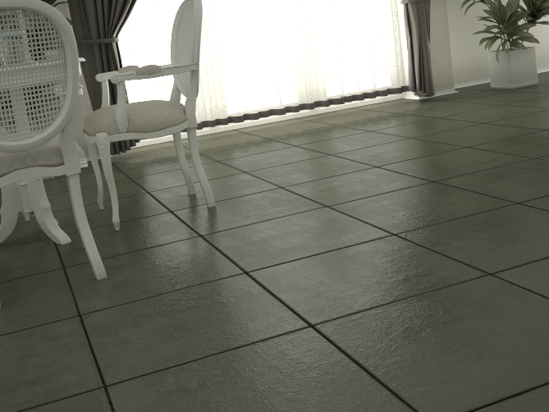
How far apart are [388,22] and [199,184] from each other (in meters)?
3.15

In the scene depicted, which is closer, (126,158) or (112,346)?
(112,346)

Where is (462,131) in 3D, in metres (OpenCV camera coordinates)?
(1.26, -0.50, 4.84)

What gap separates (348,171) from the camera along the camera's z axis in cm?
407

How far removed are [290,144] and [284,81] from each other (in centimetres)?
125

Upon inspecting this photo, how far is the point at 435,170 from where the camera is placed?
381cm

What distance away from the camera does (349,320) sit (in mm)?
2081

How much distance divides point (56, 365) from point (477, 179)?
2215mm

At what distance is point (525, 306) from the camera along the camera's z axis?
2.01 meters

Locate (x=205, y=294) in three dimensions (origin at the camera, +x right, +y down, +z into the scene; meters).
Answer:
(-0.23, 0.30, 2.46)

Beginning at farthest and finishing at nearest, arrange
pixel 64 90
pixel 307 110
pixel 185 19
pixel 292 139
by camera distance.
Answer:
1. pixel 307 110
2. pixel 292 139
3. pixel 185 19
4. pixel 64 90

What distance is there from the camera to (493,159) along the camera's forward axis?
3.87 meters

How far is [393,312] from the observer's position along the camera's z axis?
210 centimetres

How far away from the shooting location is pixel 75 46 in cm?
255

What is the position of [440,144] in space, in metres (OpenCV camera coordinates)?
(1.04, -0.39, 4.51)

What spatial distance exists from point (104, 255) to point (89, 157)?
300 cm

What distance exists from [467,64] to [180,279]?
558cm

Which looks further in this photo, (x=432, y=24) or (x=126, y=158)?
(x=432, y=24)

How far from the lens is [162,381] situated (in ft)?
6.16

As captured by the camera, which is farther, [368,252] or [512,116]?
[512,116]

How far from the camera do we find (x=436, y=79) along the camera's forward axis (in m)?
6.96

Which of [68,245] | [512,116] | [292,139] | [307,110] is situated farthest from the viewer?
[307,110]

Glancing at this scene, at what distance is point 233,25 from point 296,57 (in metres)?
0.65
